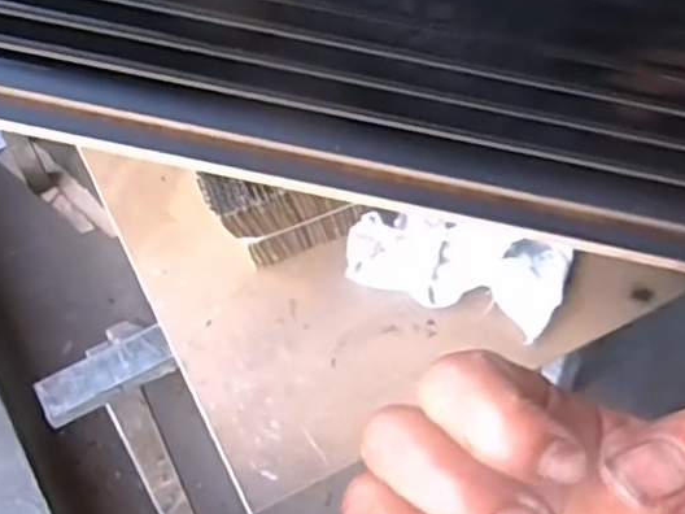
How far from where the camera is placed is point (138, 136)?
0.621 metres

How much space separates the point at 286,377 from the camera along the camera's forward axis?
0.749 meters

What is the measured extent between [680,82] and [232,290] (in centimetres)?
42.8

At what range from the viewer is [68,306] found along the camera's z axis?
1.340 m

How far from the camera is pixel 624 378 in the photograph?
1439 mm

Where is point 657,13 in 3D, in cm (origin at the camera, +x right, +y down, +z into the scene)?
(26.5, -21.0, 74.6)

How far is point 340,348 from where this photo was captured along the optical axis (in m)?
0.765

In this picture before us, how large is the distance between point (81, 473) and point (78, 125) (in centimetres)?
76.6

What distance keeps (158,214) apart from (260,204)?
0.180 m

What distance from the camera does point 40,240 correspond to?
1.364 meters

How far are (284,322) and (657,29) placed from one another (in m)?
0.413

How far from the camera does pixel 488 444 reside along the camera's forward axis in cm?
19.6

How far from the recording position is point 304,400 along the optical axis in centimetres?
74.5

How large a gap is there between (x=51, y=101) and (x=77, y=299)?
0.785 meters

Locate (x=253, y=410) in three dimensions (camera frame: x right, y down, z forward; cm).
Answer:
(-8.3, 13.8, 73.3)

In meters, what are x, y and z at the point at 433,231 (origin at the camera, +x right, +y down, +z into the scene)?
(0.078, -0.023, 0.762)

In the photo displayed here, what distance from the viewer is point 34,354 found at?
4.242 feet

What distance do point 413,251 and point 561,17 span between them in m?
0.237
